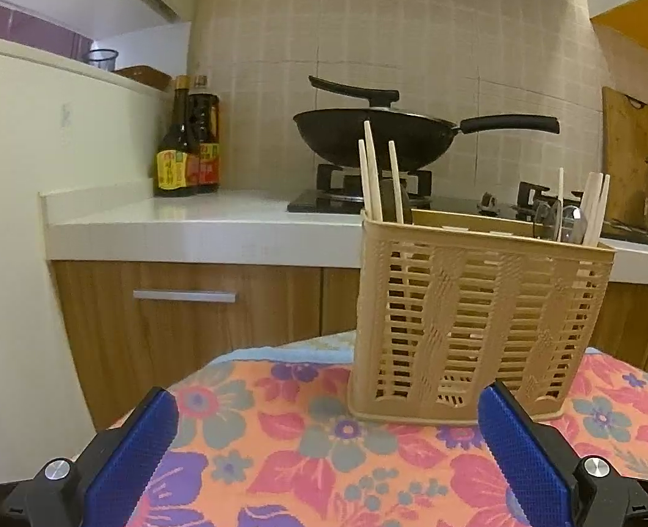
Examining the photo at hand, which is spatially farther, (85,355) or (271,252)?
(85,355)

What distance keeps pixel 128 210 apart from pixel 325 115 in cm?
36.4

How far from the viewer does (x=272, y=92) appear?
0.941 m

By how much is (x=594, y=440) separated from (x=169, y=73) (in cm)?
115.4

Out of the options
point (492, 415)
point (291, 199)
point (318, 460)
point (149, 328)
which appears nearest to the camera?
point (492, 415)

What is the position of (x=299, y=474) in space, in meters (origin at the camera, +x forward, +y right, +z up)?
(0.204, -0.016, -0.129)

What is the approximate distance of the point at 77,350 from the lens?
489 millimetres

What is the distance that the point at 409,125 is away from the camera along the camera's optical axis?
57.3cm

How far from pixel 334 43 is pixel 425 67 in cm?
25.8

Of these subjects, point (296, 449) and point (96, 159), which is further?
point (96, 159)

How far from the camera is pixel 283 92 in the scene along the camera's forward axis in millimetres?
941

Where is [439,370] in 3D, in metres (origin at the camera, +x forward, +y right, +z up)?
(0.242, 0.080, -0.073)

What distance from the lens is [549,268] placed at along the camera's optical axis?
21.3 centimetres

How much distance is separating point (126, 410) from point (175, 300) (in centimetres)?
24.1

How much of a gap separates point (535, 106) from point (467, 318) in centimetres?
101.4

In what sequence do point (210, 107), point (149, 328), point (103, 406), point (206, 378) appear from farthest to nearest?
point (210, 107) > point (103, 406) > point (149, 328) > point (206, 378)

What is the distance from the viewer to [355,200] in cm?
65.0

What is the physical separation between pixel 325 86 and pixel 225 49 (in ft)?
1.433

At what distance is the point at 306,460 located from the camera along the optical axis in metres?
0.217

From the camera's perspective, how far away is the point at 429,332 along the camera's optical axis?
0.235 m

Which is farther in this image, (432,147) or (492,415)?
(432,147)

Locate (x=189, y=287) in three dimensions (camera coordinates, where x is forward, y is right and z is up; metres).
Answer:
(0.454, -0.171, -0.028)

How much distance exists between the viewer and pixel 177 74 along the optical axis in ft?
2.935
